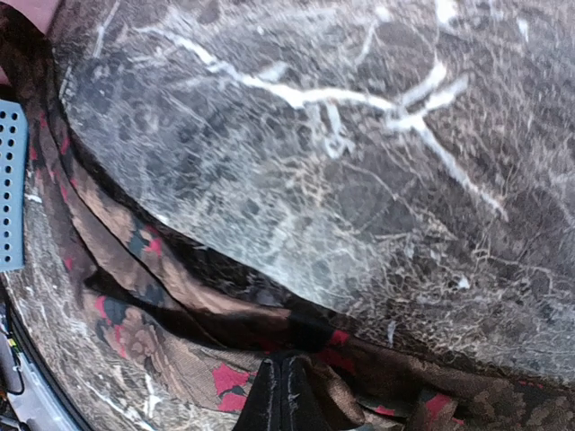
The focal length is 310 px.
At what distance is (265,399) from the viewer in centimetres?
6.9

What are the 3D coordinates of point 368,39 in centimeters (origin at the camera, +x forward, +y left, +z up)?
(10.0, -3.4, 6.7)

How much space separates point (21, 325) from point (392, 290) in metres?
0.49

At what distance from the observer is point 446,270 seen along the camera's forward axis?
0.09 meters

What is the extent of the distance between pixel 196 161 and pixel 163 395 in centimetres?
14.4

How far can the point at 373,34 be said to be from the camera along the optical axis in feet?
0.33

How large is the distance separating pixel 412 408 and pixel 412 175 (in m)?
0.08

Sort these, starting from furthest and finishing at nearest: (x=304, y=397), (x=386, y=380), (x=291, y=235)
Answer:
1. (x=291, y=235)
2. (x=386, y=380)
3. (x=304, y=397)

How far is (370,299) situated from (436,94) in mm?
76

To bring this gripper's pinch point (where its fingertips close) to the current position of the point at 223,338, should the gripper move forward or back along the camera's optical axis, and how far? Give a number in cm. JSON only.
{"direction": "forward", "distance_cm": 3.4}

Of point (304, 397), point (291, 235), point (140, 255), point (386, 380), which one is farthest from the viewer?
point (140, 255)

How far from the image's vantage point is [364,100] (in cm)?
10.3

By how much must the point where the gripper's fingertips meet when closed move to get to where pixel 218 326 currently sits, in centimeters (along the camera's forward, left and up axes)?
(3.4, 2.7, 0.3)

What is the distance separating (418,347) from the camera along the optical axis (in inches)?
3.80

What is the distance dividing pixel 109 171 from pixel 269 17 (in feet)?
0.44

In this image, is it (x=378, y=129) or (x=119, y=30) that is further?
(x=119, y=30)

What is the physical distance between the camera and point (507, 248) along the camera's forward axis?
0.270ft

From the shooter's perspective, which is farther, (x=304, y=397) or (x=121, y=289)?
(x=121, y=289)

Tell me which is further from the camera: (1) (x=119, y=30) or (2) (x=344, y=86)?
(1) (x=119, y=30)

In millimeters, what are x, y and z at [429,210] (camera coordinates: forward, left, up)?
(95, -50, 2)

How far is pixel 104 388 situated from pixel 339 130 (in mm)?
260

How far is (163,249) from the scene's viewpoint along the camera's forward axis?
0.483 feet

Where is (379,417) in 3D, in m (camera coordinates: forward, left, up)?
(0.097, -0.039, -0.078)

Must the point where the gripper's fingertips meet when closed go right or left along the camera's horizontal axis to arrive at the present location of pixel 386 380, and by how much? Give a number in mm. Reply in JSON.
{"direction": "right", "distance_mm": 38}

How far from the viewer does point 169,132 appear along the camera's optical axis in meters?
0.15

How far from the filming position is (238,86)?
127 millimetres

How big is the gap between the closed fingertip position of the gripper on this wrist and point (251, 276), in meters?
0.04
